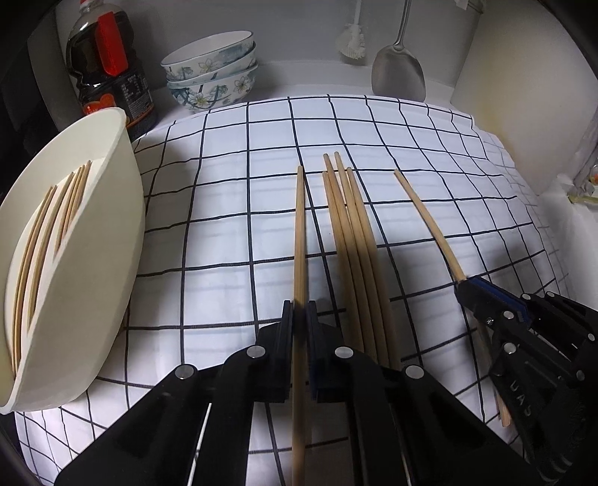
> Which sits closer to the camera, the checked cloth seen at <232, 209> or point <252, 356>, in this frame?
point <252, 356>
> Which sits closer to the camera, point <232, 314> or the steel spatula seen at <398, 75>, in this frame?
point <232, 314>
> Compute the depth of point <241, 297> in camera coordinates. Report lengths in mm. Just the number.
134
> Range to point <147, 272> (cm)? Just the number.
14
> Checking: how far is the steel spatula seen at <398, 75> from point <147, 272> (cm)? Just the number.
36
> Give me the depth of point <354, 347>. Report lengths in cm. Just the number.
12
